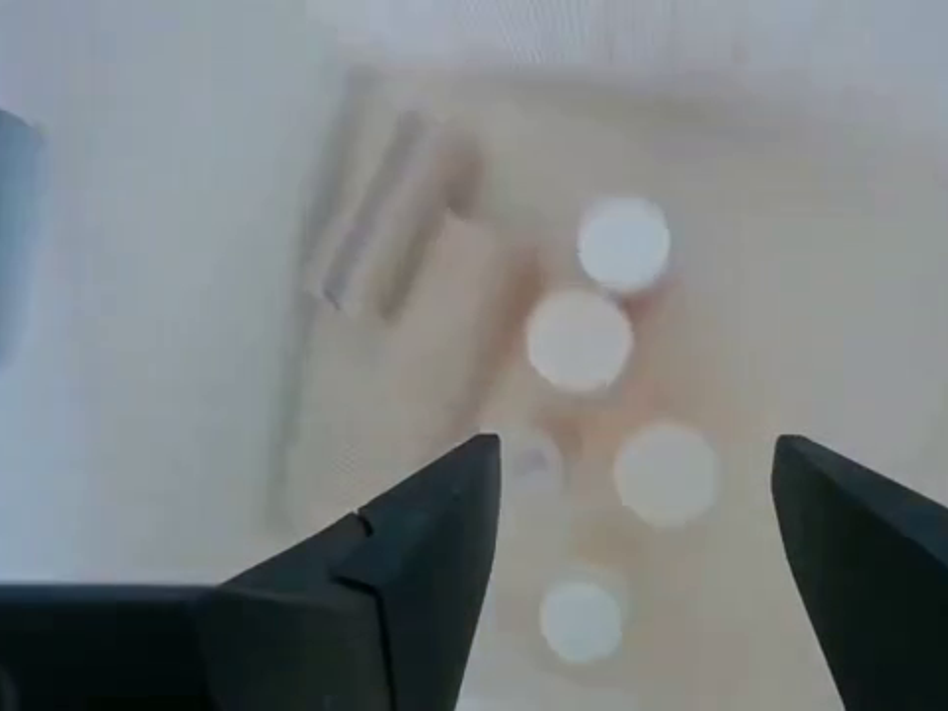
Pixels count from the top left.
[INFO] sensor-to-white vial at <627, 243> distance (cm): 26.3
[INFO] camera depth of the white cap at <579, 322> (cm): 28.4
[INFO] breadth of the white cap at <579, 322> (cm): 4.8
